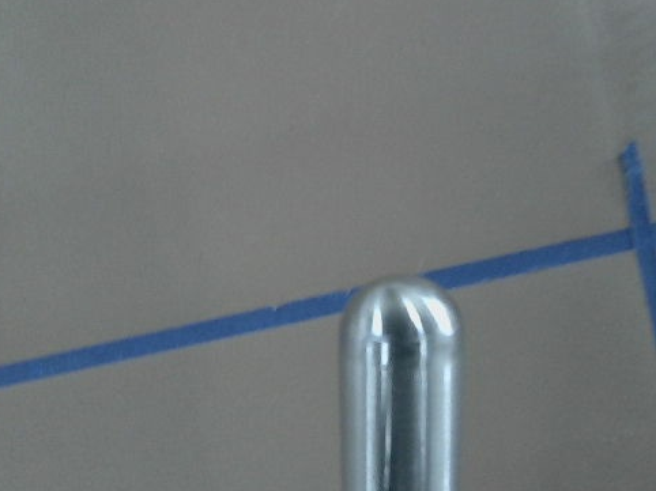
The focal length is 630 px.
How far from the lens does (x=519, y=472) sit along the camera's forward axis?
0.897ft

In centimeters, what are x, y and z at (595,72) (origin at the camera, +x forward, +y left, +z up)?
(28.0, -12.0, 7.7)

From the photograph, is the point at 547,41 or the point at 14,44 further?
the point at 14,44

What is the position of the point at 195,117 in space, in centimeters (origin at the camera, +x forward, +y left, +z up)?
(30.0, 6.2, 6.0)

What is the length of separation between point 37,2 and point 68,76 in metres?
0.040

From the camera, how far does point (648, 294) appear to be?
0.894ft

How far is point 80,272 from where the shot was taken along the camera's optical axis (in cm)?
30.1

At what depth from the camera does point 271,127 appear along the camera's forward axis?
0.295 m

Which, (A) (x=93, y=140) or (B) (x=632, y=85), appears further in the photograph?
(A) (x=93, y=140)

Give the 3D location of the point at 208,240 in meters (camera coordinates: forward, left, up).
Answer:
(0.295, 0.055, 0.002)

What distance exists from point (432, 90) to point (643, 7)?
100 mm

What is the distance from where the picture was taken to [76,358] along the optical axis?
0.299 m

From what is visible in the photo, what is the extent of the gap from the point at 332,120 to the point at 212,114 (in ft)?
0.184

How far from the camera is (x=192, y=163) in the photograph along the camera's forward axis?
298 millimetres

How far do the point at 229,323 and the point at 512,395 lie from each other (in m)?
0.131

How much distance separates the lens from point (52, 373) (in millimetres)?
299

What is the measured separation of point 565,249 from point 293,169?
5.03 inches

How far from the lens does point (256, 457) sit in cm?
28.5

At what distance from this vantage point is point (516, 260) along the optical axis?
0.280 meters

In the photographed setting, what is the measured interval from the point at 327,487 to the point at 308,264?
0.100 meters

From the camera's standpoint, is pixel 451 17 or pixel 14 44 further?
pixel 14 44
